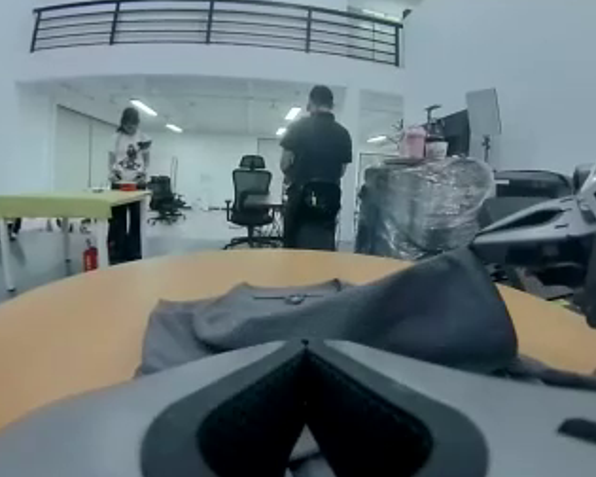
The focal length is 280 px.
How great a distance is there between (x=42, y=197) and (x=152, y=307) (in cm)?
203.3

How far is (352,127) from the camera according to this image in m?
3.957

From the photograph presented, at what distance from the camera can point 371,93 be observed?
395.7cm

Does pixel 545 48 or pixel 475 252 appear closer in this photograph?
pixel 475 252

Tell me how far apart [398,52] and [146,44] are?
3.920m

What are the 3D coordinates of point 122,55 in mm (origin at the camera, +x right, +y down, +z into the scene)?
(-2591, -2581, 3244)

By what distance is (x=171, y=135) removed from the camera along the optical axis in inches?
283.34

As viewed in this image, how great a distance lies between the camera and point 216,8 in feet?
11.063

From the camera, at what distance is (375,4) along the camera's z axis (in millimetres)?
4686

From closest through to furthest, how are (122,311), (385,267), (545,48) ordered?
(122,311), (385,267), (545,48)

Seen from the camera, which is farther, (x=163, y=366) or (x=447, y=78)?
(x=447, y=78)

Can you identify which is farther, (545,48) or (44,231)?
(44,231)

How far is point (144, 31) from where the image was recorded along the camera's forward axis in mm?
3249

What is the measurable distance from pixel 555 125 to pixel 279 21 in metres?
3.877

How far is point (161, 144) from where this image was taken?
720.8cm

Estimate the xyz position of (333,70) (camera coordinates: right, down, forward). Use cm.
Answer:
(53.4, -244.9, 373.0)

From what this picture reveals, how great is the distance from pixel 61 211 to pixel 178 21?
3.451 m

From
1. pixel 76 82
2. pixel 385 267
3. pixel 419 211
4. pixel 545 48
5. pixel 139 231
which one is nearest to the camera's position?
pixel 385 267

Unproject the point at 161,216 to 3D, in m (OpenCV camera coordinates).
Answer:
(-3.343, -0.478, 6.623)

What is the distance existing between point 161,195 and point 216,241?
3530 mm

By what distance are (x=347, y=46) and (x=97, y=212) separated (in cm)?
412.8

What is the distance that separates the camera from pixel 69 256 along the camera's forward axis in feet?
8.697

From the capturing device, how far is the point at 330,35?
3.740 metres
